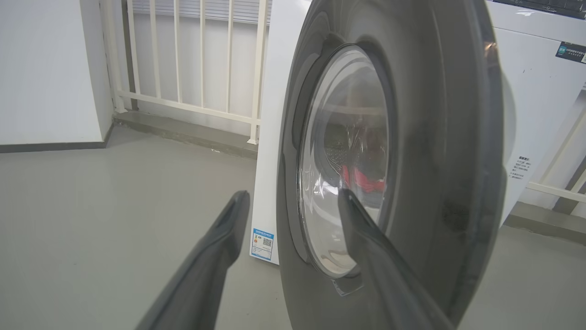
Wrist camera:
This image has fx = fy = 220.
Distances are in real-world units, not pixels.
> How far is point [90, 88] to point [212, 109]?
0.68 meters
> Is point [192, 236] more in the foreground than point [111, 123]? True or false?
true
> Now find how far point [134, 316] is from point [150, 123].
1.60 meters
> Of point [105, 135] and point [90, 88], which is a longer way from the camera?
point [105, 135]
